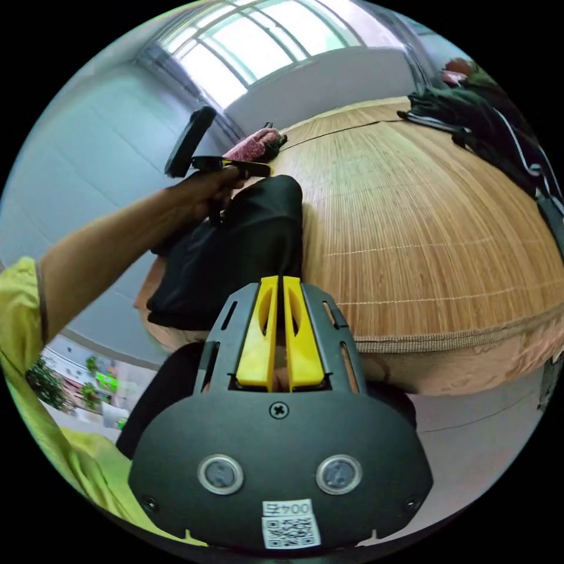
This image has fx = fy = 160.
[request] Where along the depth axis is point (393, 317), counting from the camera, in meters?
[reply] ~0.133 meters
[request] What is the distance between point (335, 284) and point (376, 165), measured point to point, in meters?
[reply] ~0.285 meters
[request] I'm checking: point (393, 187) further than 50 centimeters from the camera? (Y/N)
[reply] N
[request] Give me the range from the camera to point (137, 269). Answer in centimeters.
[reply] ~99.4 centimeters
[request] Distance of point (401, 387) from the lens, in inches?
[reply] ~4.7 inches
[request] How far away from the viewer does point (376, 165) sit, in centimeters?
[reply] ~24.8 centimeters
